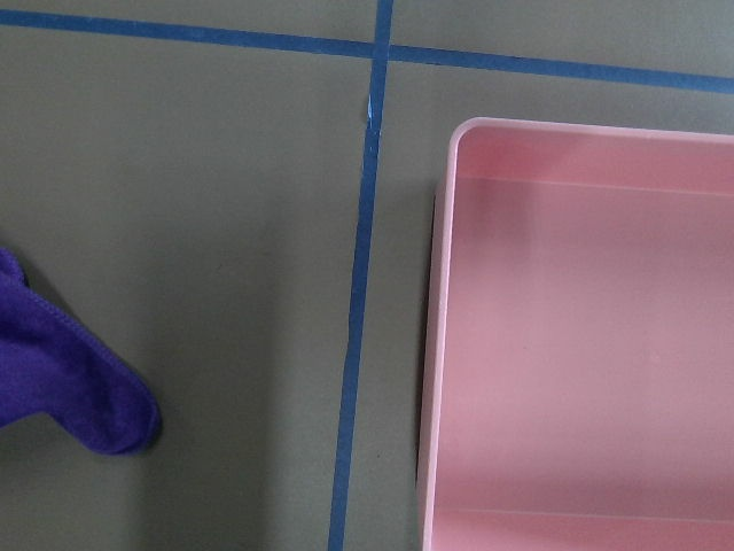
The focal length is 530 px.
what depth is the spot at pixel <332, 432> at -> roughly 354 millimeters
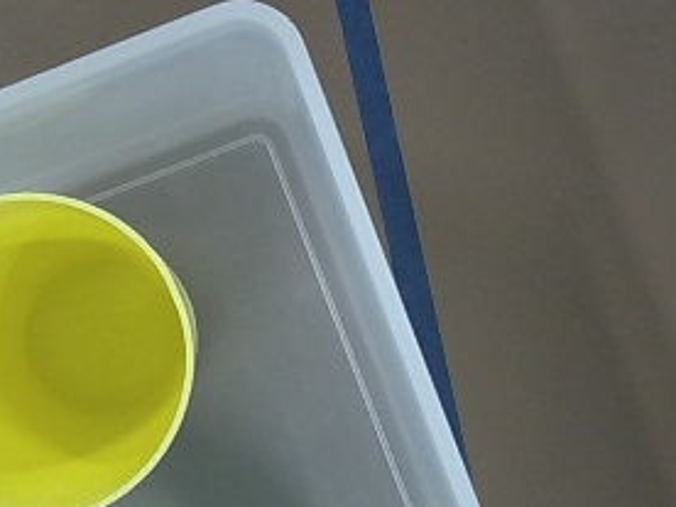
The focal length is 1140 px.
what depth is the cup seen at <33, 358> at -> roughly 336 millimeters
